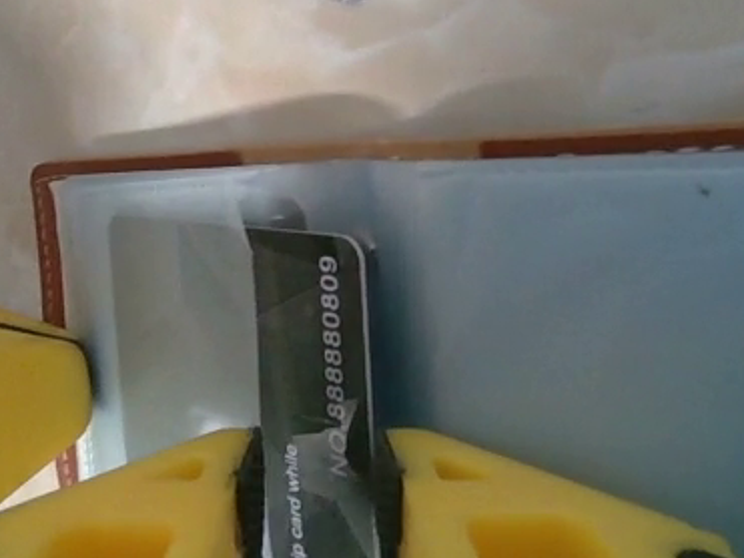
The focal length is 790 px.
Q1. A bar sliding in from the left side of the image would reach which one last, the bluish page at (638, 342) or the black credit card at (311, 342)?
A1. the bluish page

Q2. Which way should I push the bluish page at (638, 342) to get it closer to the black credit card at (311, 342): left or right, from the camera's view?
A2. left

